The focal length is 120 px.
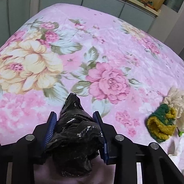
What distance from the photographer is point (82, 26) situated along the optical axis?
248mm

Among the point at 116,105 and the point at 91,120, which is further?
the point at 116,105

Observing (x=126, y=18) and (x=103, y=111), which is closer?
(x=103, y=111)

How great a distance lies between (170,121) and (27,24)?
319mm

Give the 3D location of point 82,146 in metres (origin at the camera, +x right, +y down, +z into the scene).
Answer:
(-0.006, 0.038, 0.079)

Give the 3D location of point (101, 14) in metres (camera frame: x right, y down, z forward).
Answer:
(0.041, -0.252, 0.333)

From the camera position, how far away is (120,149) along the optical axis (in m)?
0.071

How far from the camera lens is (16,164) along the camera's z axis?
0.154 ft

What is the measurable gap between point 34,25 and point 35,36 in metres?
0.041

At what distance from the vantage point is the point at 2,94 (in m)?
0.112

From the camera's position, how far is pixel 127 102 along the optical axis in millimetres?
175

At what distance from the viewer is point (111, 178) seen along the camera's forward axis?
106 mm

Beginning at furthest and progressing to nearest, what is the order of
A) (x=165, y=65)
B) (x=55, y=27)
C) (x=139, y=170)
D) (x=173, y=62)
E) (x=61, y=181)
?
(x=173, y=62) → (x=165, y=65) → (x=55, y=27) → (x=139, y=170) → (x=61, y=181)

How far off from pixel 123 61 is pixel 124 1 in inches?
37.79

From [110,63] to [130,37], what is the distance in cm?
16.9

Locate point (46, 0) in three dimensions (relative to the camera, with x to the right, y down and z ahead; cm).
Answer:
(-34.4, -76.1, 73.5)

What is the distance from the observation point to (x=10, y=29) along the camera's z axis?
0.530m

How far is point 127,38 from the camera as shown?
0.304m

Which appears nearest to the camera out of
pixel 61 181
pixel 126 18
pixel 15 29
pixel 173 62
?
pixel 61 181

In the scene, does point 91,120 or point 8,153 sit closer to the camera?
point 8,153

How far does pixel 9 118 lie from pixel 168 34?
1191mm

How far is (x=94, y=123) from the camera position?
0.093 metres

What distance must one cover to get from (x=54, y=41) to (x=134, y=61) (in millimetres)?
170
